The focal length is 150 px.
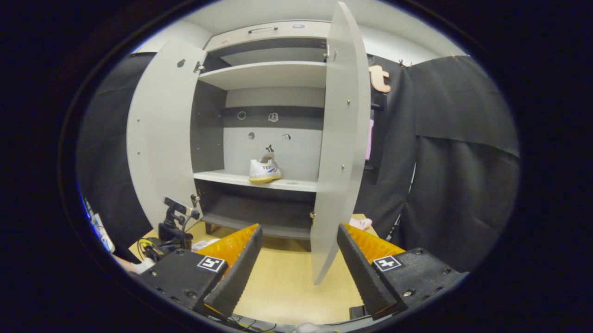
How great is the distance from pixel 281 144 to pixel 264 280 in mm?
660

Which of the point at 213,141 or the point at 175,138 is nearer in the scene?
the point at 175,138

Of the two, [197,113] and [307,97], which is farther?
[307,97]

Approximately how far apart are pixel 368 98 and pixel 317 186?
336mm

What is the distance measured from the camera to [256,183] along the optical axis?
1.508 feet

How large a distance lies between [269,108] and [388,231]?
56.91 inches

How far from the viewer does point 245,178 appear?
1.628 feet

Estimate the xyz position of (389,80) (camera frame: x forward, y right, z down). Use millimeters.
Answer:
(734, 666, -739)

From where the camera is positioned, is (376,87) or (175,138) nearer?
(175,138)

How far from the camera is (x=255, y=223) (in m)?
0.531

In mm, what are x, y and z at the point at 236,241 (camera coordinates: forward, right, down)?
(104, -52, 69)

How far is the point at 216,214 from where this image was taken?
1.774 feet

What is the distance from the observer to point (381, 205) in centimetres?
100.1

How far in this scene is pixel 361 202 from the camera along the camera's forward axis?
1.009 meters

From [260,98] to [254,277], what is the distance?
2.851 feet

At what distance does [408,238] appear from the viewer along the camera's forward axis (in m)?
0.813

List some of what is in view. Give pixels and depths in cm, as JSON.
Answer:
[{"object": "shelf shoe", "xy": [264, 172], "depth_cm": 45.3}]

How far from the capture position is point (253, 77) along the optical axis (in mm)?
472
